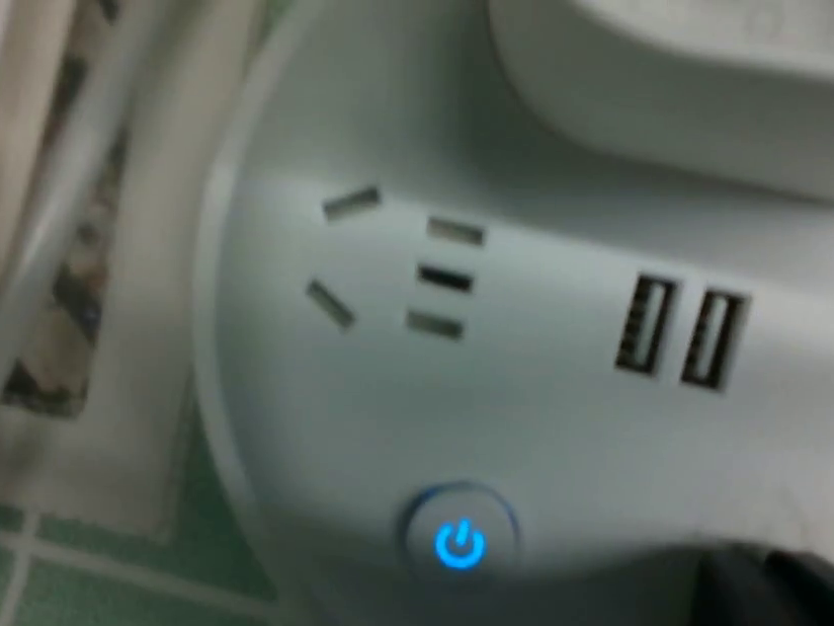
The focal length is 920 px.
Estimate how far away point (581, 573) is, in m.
0.127
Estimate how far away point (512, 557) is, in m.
0.126
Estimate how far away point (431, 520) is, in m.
0.125
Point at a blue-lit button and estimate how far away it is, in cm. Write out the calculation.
Position in the image: (461, 535)
Edge pixels: (406, 531), (516, 531)
Size in pixels = 516 - 406 = 110 px
Actual size ~ 1.5 cm
Depth = focal length * actual size / size in pixels = 920 * 1.5 / 110 = 12.5 cm
